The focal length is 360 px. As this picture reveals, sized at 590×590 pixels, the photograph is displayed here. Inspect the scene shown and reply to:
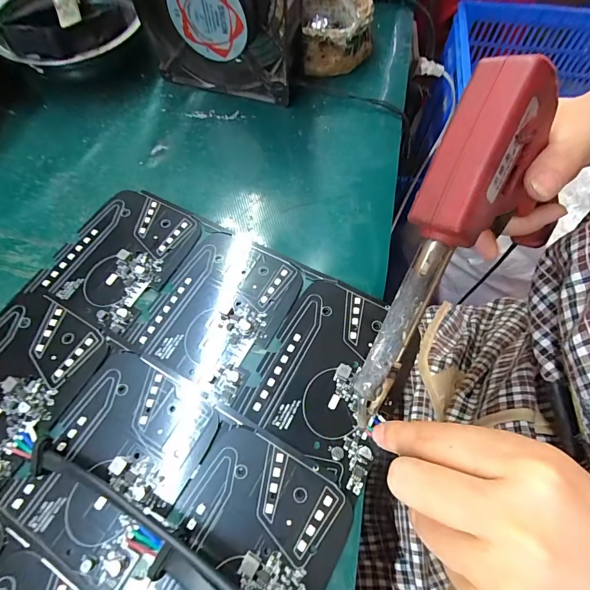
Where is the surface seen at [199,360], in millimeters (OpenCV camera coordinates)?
(-56, 38, 211)

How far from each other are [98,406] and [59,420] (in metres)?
0.021

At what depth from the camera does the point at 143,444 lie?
0.191m

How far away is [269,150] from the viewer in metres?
0.287

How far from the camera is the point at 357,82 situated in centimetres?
32.1

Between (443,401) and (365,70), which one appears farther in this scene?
(365,70)

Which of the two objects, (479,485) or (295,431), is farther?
(295,431)

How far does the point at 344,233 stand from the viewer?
0.251 metres

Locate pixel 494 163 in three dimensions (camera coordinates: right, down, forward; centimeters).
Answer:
(8.4, -5.5, 15.2)

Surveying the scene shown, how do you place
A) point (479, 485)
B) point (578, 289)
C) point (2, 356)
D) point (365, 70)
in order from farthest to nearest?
1. point (365, 70)
2. point (2, 356)
3. point (578, 289)
4. point (479, 485)

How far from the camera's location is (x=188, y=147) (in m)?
0.287

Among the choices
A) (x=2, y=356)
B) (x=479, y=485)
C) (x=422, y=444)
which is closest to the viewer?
(x=479, y=485)

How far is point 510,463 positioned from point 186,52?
1.132ft

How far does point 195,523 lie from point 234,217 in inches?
7.28

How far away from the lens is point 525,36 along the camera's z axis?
1.031 metres

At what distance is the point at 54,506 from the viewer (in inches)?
7.08

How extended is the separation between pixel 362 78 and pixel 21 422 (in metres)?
0.359

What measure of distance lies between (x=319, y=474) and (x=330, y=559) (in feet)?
0.118

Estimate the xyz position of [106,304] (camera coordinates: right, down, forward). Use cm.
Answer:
(-11.8, 0.6, 22.7)

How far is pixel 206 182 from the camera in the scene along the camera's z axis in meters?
0.270

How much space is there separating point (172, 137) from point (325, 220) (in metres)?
0.145

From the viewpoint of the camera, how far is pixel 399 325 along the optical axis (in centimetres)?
17.1

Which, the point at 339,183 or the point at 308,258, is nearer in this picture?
the point at 308,258
